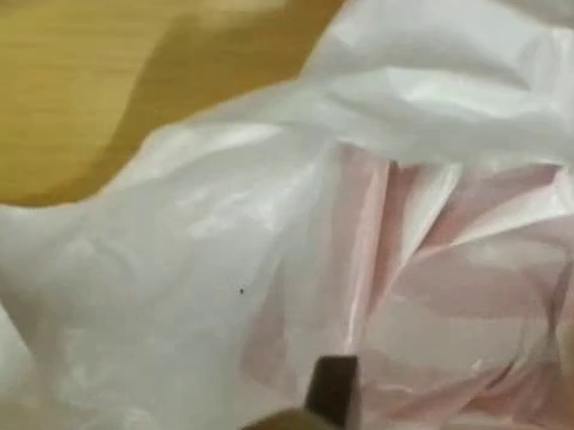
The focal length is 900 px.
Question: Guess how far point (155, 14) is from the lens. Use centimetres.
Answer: 25.9 centimetres

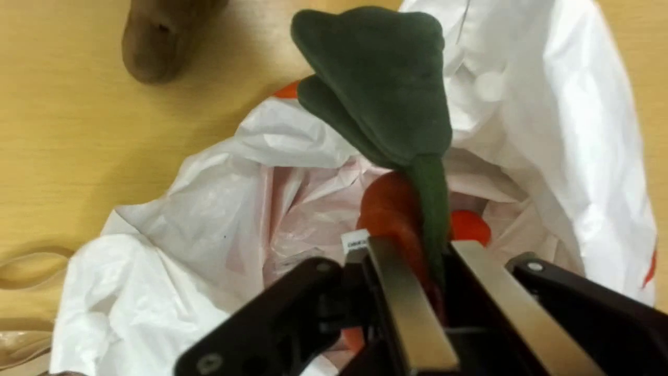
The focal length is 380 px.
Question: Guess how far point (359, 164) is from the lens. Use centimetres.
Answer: 31.7 centimetres

